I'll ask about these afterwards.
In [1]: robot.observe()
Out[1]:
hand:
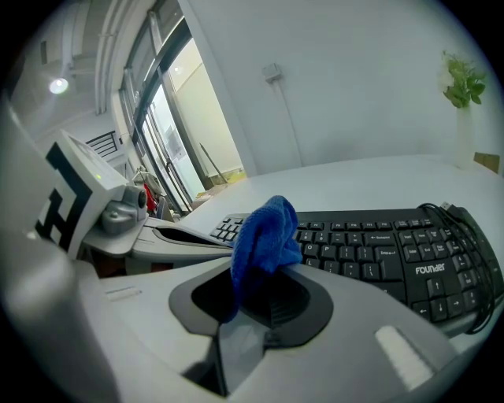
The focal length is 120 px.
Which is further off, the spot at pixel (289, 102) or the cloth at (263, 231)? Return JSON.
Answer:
{"result": "spot at pixel (289, 102)"}
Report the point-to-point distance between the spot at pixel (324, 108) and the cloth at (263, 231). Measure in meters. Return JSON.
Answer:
{"result_m": 0.644}
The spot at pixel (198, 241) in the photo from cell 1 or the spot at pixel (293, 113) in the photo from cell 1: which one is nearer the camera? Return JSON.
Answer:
{"result": "spot at pixel (198, 241) in the photo from cell 1"}
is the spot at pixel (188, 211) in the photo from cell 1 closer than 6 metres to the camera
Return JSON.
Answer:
{"result": true}
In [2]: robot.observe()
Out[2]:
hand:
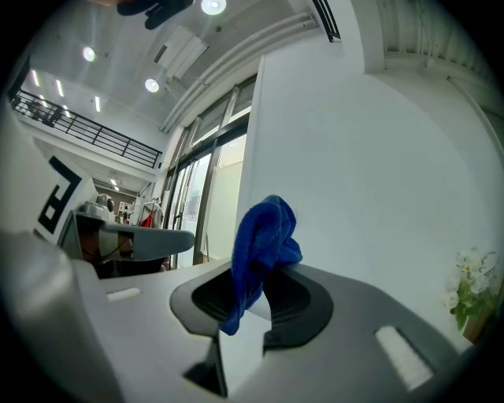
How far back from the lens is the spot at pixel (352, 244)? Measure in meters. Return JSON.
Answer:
{"result_m": 0.416}
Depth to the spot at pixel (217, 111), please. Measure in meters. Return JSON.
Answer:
{"result_m": 2.537}
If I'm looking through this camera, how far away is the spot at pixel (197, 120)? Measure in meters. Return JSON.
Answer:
{"result_m": 3.135}
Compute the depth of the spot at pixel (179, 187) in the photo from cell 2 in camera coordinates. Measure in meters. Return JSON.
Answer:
{"result_m": 2.333}
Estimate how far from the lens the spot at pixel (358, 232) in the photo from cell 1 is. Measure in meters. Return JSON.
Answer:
{"result_m": 0.106}
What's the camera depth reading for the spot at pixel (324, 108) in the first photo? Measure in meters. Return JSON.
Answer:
{"result_m": 0.422}
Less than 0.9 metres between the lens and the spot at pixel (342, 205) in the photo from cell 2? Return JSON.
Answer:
{"result": true}
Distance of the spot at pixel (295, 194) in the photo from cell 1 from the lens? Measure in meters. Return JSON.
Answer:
{"result_m": 0.305}
